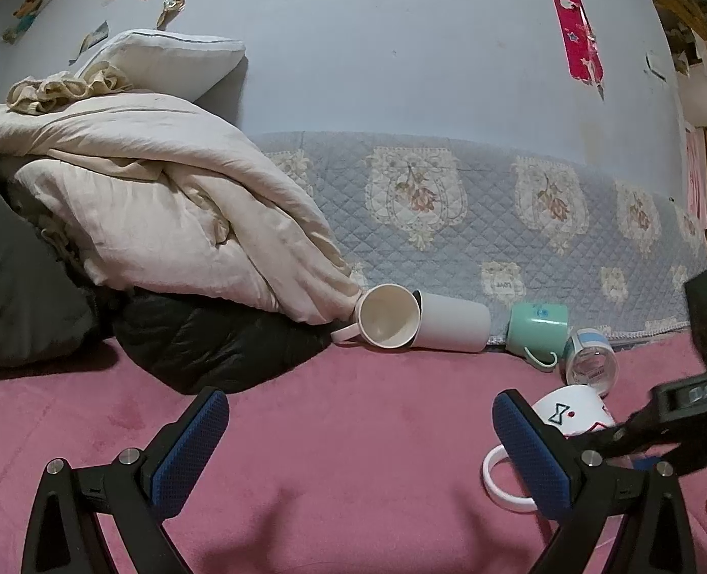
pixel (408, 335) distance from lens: 402 mm
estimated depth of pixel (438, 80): 584 mm
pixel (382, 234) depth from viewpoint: 562 mm
